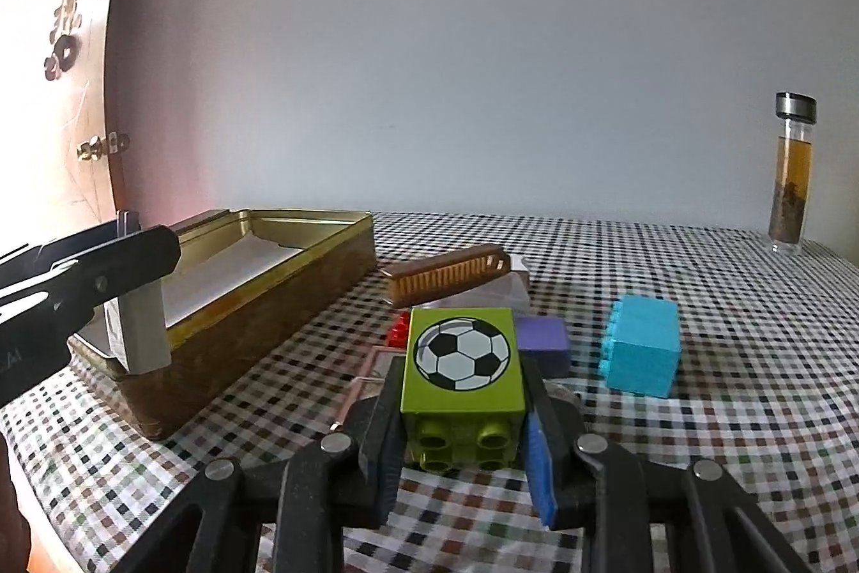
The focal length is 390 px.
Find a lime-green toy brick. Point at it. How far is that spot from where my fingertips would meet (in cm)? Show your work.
Where the fingertips would meet: pixel (462, 374), depth ~ 12.9 cm
Lime-green toy brick: pixel (463, 402), depth ~ 9.3 cm
Forward = object depth - fingertip depth = 9.3 - 12.9 = -3.6 cm
Right of the fingertips ~ 0.0 cm
Down from the fingertips ~ -0.3 cm
Distance = sqrt(forward**2 + right**2 + down**2) = sqrt((-3.6)**2 + 0.0**2 + (-0.3)**2) = 3.6 cm
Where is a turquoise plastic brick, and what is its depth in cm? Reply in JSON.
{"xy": [641, 350], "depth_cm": 18.3}
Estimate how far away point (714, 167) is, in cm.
46.7
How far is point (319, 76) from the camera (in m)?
0.578
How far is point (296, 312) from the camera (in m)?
0.263
